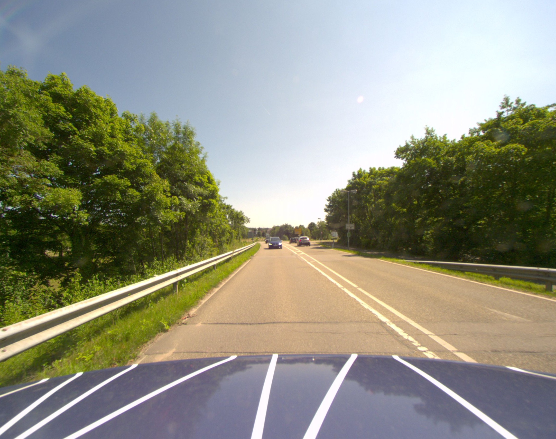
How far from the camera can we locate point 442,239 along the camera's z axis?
17.3 m

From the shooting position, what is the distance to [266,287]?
752 cm

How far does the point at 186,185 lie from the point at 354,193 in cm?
2193

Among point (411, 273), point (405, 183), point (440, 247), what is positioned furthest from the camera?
point (405, 183)

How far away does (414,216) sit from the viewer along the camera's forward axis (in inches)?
866

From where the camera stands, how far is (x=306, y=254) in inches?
732

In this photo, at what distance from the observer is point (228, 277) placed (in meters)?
9.19

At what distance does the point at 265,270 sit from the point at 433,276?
690 centimetres

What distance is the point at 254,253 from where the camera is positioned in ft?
70.9

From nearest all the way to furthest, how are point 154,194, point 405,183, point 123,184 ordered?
point 123,184 → point 154,194 → point 405,183

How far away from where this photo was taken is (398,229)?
2361 cm

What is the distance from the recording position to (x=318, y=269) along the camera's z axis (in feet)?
35.0

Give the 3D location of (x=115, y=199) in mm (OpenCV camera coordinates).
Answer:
(-7364, -897, 10633)

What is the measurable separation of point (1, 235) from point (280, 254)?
16805 mm

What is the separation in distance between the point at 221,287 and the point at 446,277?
7.65 m

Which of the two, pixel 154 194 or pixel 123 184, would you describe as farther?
pixel 154 194

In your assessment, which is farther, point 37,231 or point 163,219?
point 37,231

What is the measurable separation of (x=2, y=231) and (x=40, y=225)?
24.6ft

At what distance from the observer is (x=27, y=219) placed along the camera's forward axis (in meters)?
12.8

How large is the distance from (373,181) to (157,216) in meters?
26.2

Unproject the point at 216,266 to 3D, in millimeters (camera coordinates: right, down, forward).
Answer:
(-2561, 1962, 9614)

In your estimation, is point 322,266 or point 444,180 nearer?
point 322,266

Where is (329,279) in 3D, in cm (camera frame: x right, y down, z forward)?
(186, 217, 826)
